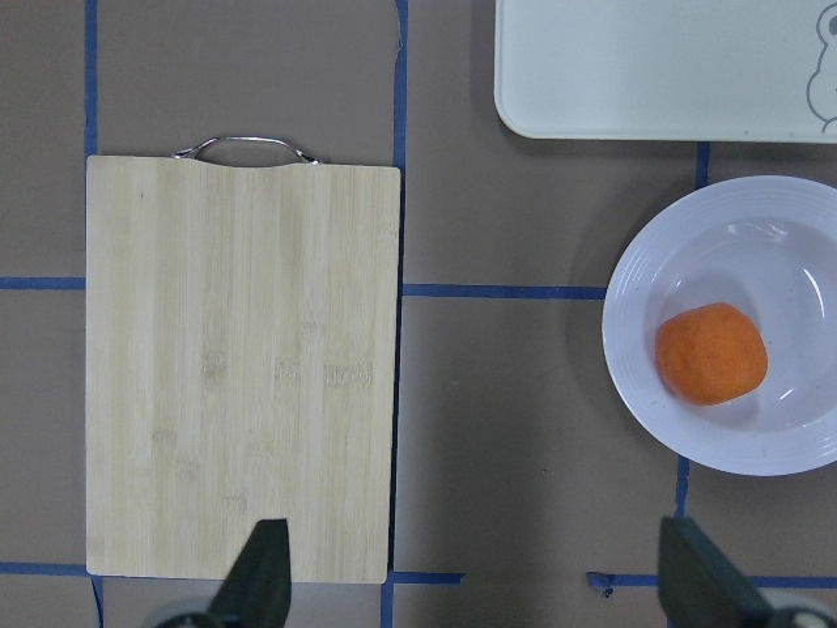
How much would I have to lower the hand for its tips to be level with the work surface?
32.9 centimeters
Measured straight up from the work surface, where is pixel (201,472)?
1.5 centimeters
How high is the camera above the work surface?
48.5 centimeters
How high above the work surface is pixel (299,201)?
1.5 centimeters
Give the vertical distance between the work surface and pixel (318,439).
1.5 centimeters
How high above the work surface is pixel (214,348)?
1.6 centimeters
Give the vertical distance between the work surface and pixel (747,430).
1.8 centimeters
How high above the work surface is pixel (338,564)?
1.5 centimeters
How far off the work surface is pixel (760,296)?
0.0 centimeters
